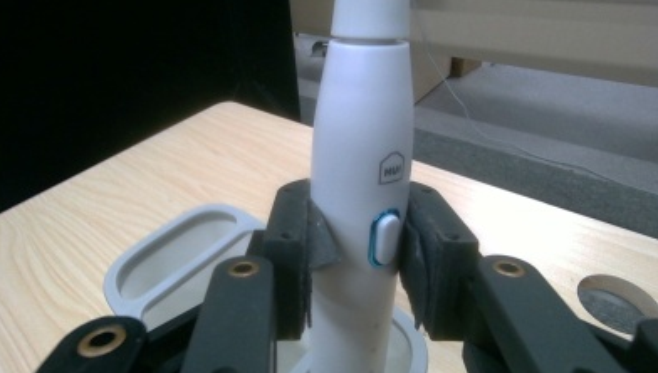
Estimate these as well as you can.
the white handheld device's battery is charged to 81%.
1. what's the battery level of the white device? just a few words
81% charged
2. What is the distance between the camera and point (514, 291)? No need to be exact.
6 cm
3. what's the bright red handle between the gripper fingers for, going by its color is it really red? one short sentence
the handle between the fingers is white, not red.
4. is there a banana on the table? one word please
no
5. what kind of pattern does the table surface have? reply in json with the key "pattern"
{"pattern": "wood grain"}
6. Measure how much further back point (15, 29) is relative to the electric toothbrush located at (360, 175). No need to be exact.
56 cm
